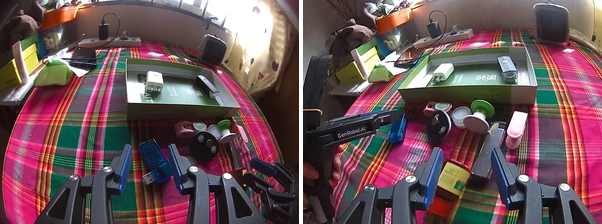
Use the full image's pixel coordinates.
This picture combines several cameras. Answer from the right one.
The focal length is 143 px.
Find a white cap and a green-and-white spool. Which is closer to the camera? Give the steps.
White cap: at (459, 117), depth ≈ 19.1 cm
Green-and-white spool: at (479, 118), depth ≈ 16.3 cm
Comparison: 16.3 < 19.1
Closer: green-and-white spool
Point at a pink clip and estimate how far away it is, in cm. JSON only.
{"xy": [516, 129], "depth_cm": 15.0}
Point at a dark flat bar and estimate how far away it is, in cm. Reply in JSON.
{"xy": [487, 152], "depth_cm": 15.5}
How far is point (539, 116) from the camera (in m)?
0.182
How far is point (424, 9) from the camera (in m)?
0.569
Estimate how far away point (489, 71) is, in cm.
28.4
